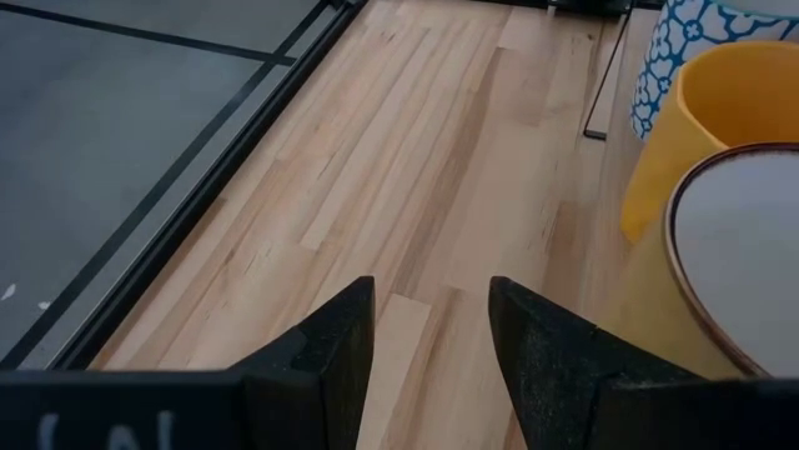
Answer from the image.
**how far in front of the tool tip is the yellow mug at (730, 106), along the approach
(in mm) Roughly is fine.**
121

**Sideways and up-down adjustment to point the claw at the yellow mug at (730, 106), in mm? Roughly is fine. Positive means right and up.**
160, 44

